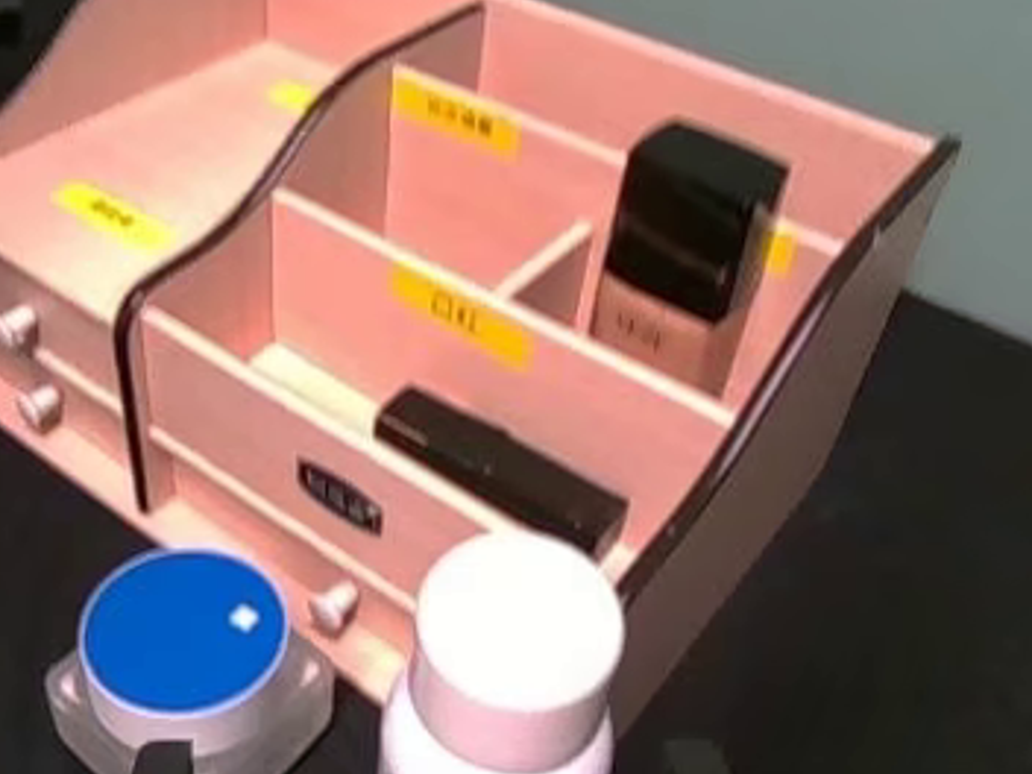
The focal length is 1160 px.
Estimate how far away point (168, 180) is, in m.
0.40
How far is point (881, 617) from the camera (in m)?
0.37
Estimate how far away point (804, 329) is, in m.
0.28
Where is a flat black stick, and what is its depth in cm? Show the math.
Location: (496, 467)
Opposite edges: (385, 405), (615, 535)
Size in the image = √((615 - 385)² + (535 - 405)²) = 264 px
Real size ≈ 7.8 cm
Distance = focal length × real size / size in the image = 1160 × 7.8 / 264 = 34.3 cm
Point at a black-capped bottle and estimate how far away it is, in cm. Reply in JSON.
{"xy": [690, 238], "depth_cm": 30.5}
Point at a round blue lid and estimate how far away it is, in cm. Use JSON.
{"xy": [186, 655], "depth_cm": 29.0}
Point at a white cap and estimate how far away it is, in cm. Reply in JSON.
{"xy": [520, 625], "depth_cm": 19.6}
